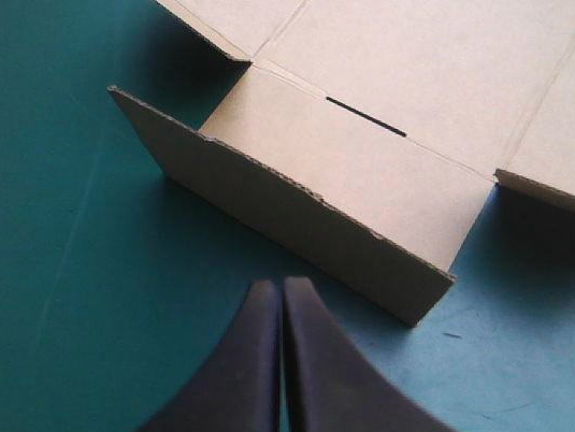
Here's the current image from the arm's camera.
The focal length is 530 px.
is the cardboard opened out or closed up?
it's opened out, with its flaps spread apart.
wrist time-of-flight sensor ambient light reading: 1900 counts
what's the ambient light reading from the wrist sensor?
the ambient light reading is 1900 counts.
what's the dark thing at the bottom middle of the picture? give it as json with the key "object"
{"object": "gripper fingers"}
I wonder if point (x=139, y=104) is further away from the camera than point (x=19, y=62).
no
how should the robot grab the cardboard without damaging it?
pinch the edge of an upright flap gently so the cardboard doesn't bend or crush.
